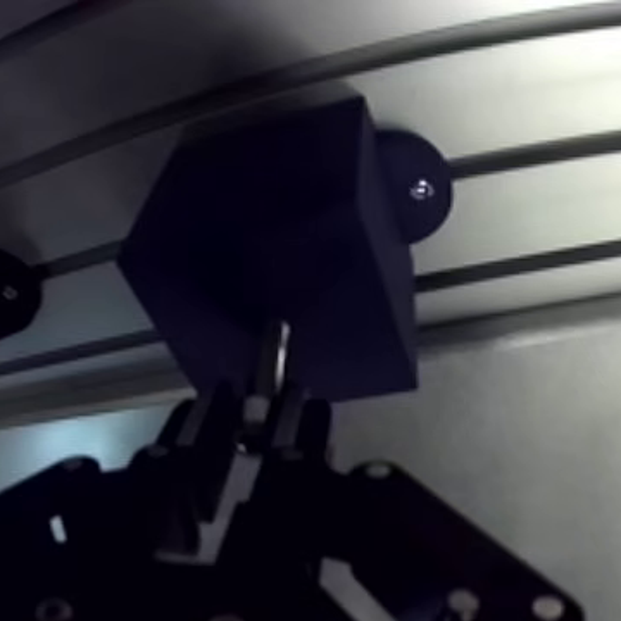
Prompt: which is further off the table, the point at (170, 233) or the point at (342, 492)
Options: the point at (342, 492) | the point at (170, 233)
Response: the point at (342, 492)

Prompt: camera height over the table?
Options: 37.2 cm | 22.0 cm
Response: 22.0 cm

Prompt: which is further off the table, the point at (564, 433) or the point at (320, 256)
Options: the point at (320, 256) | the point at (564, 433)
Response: the point at (320, 256)

